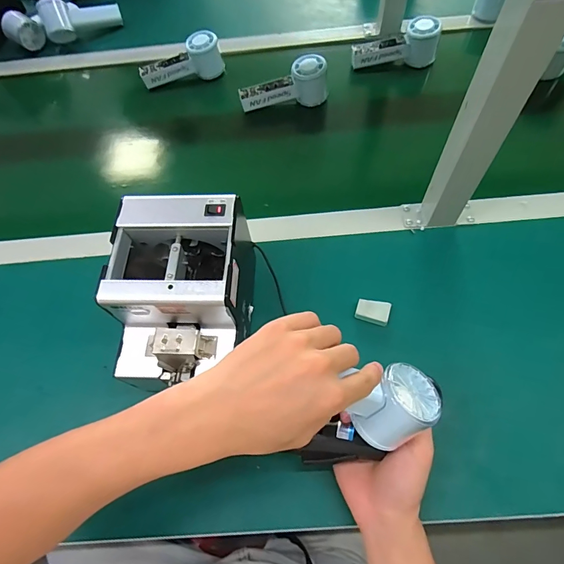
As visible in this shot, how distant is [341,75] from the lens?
716mm

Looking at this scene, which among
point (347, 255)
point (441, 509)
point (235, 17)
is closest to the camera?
point (441, 509)

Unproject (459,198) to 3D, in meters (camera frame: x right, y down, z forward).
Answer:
(0.225, -0.106, 0.479)

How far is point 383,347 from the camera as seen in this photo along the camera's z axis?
46.9 cm

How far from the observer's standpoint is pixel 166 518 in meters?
0.397

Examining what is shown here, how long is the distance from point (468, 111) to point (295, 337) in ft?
1.007

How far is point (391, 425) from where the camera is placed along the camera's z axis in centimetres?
31.4

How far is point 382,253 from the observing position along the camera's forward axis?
0.531m

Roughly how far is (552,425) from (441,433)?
11.8 cm

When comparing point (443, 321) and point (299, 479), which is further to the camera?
point (443, 321)

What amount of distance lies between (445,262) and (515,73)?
23.9cm

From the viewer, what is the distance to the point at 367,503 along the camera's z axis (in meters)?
0.351

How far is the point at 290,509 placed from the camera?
387 millimetres

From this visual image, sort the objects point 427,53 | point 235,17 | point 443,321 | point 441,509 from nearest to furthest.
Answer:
point 441,509, point 443,321, point 427,53, point 235,17

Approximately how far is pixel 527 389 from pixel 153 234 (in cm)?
45.6

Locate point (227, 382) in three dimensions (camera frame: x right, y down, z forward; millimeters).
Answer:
(-36, 67, 254)

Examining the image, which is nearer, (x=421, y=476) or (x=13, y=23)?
(x=421, y=476)

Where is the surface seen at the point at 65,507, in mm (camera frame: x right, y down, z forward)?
(-143, 149, 250)

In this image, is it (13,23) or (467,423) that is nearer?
(467,423)

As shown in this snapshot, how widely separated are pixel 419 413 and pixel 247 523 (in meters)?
0.217

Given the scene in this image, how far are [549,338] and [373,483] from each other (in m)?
0.285

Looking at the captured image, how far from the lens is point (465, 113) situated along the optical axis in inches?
15.54

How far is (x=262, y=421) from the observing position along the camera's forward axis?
0.811ft
